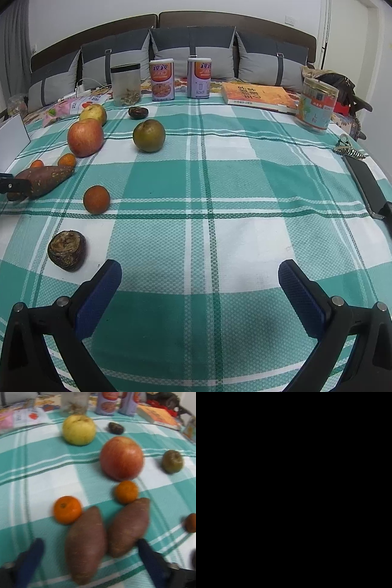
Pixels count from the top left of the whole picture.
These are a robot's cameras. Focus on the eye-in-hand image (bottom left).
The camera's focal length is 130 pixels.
<question>Determine whether the small orange at (67, 509) is wider than 0.06 m.</question>
<answer>no</answer>
<question>Which one's further back, the yellow apple at (78, 429) or the red apple at (121, 458)?</question>
<answer>the yellow apple</answer>
<question>Along the viewing direction, how far away is the small orange at (67, 509) in metres? A rough figure will do.</question>
<answer>0.13 m</answer>
<question>Distance, the green-brown fruit at (172, 461) to the small orange at (67, 509) in metres? A rough figure will do.</question>
<answer>0.20 m</answer>
<question>Distance of the green-brown fruit at (172, 461) from the lens in metres? A rough figure will do.</question>
<answer>0.19 m</answer>
